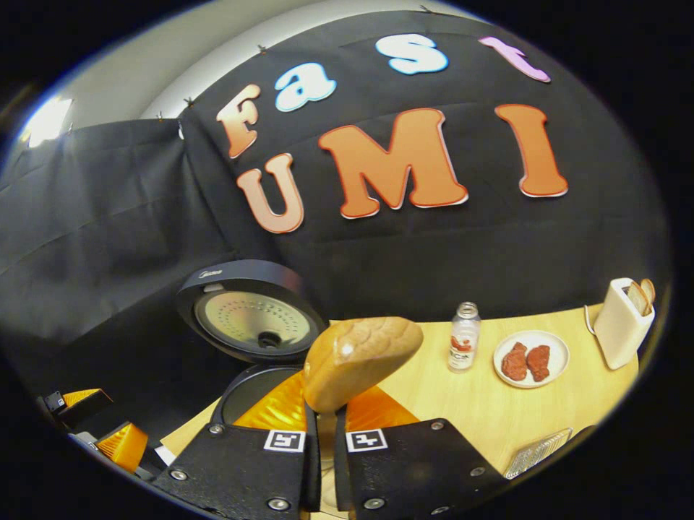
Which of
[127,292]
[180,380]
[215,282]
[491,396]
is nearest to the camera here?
[215,282]

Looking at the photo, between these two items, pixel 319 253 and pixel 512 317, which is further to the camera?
pixel 319 253

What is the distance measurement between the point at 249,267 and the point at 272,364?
243 mm

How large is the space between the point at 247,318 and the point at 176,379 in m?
0.978

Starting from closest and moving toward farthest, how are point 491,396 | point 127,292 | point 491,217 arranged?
point 491,396 < point 491,217 < point 127,292

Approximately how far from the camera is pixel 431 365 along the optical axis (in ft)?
1.607

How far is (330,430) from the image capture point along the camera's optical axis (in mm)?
73

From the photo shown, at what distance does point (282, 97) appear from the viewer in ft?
1.956

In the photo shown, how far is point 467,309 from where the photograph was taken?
40.2 cm

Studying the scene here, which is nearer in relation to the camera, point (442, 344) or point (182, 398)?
point (442, 344)

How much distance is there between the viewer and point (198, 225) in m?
0.901

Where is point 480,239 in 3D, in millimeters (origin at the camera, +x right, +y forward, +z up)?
(366, 558, 65)

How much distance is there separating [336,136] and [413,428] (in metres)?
0.722

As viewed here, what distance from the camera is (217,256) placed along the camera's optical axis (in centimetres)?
91.1

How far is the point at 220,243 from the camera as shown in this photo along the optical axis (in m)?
0.964

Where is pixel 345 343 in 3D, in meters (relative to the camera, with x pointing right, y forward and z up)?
(0.000, 0.077, -0.033)

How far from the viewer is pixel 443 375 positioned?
0.439 meters

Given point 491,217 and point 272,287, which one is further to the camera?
point 491,217

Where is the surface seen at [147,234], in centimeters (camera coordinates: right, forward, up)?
(-84.6, 71.9, 13.4)

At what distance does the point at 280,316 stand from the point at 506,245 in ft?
1.940

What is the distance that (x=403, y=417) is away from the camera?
0.080m

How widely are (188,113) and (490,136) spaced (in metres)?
1.387

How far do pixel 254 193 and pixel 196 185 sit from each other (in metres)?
0.400
